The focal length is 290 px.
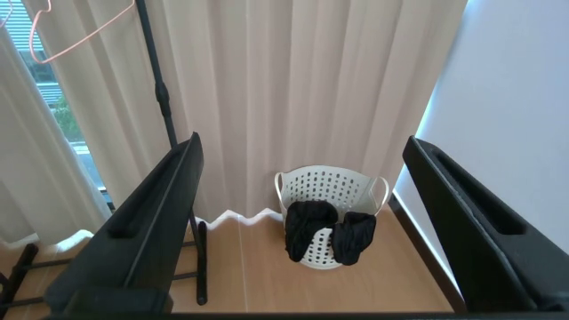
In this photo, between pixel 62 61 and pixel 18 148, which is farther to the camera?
pixel 18 148

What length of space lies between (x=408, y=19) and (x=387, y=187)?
2.032 ft

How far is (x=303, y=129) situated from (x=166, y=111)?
1.859ft

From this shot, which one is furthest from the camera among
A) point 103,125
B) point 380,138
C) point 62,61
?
point 380,138

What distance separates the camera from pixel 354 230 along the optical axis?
1.053 meters

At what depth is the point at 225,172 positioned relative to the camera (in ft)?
4.329

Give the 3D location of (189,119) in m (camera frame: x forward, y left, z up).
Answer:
(1.047, 0.333, 0.149)

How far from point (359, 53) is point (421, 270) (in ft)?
3.253

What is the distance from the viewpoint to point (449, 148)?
1139mm

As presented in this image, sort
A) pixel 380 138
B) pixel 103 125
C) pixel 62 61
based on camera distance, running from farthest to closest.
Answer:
pixel 380 138, pixel 103 125, pixel 62 61

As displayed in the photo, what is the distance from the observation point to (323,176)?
138.2cm

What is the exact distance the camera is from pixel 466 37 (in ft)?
3.327

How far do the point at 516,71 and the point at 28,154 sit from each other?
1.661 meters

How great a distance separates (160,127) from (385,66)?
87.6 centimetres

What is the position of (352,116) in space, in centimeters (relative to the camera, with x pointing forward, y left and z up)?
(120.3, -29.4, 18.5)

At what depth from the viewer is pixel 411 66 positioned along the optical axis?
110.0 centimetres

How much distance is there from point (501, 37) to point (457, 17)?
0.549ft

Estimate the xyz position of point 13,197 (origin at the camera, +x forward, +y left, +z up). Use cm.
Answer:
(109.7, 102.7, -14.3)

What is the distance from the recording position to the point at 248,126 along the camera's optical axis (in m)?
1.114

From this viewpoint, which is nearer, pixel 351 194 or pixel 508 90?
pixel 508 90

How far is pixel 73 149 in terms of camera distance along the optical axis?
108.1 cm

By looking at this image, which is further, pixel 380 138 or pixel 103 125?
pixel 380 138

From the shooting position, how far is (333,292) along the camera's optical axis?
1206 millimetres
